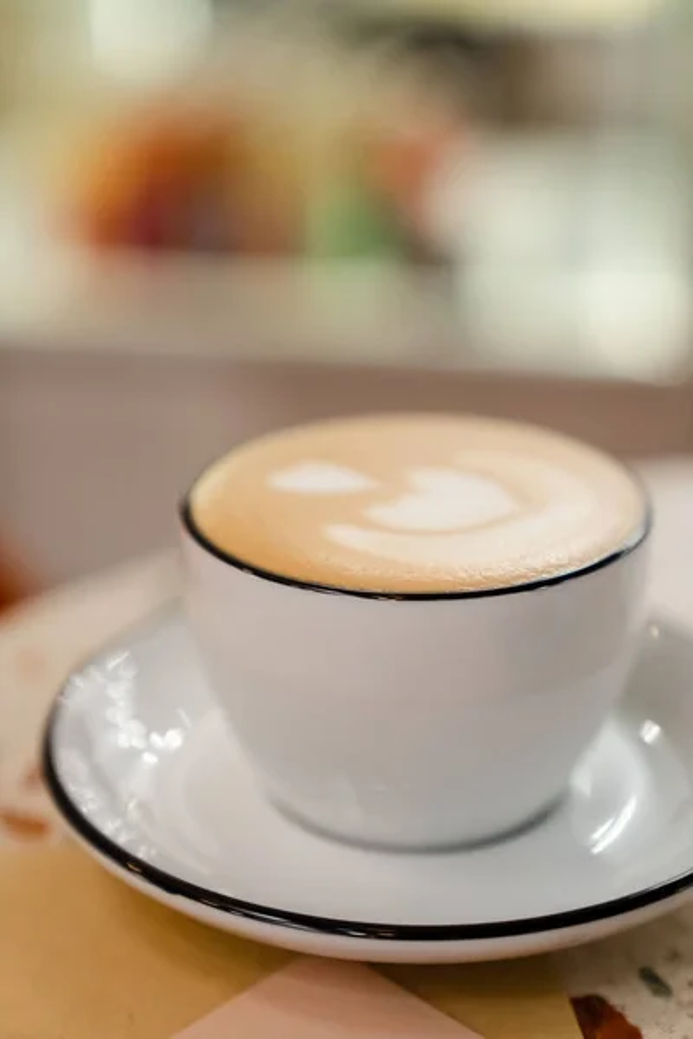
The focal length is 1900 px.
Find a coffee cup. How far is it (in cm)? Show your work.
Pixel: (414, 617)
Endpoints: (193, 624), (643, 610)
Size in the image = sqrt((643 - 193)^2 + (624 - 610)^2) = 450 px
Actual size ≈ 9.2 cm
Distance from the camera = focal length * actual size / size in the image = 1900 * 9.2 / 450 = 38.8 cm
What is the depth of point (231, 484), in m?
0.42
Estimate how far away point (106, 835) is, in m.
0.39
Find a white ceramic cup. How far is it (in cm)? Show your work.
Pixel: (414, 693)
Endpoints: (213, 686), (619, 693)
Size in the image = sqrt((619 - 213)^2 + (693 - 686)^2) = 406 px
Actual size ≈ 8.1 cm
Distance from the camera = focal length * actual size / size in the image = 1900 * 8.1 / 406 = 37.9 cm
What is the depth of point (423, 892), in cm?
38.2
